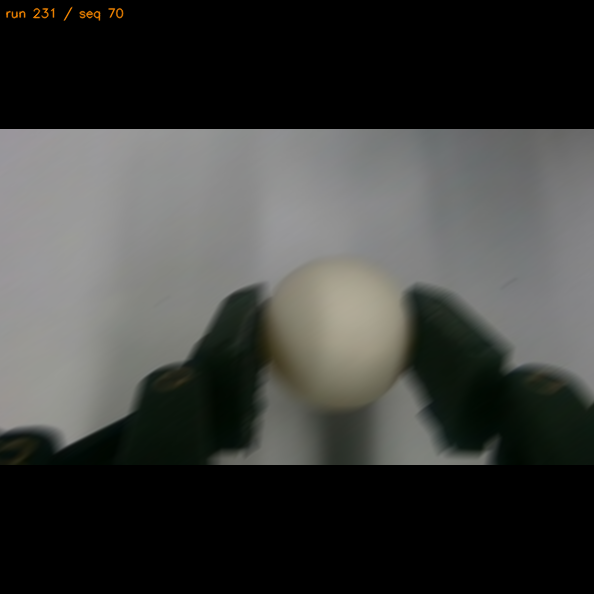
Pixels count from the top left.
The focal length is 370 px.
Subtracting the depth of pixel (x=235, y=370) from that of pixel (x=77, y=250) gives 9.8 cm.
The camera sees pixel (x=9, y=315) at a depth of 16.1 cm.
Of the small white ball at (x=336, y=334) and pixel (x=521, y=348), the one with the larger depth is pixel (x=521, y=348).
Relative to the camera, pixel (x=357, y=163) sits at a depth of 16.2 cm.
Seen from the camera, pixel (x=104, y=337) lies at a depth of 15.3 cm.
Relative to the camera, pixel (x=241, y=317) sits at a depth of 8.0 cm.
